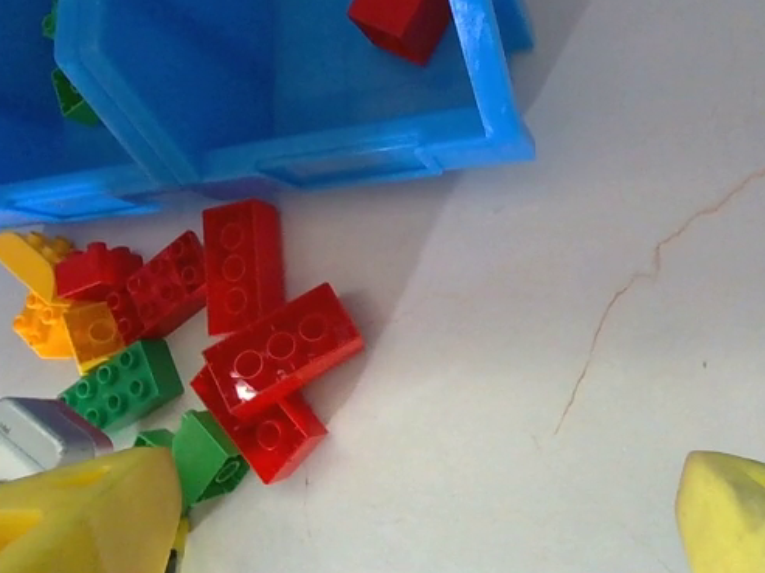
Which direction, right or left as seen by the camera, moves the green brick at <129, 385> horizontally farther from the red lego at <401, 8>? left
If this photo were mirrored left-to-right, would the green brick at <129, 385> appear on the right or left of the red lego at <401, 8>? right
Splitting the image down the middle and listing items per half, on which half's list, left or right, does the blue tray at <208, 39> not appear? right
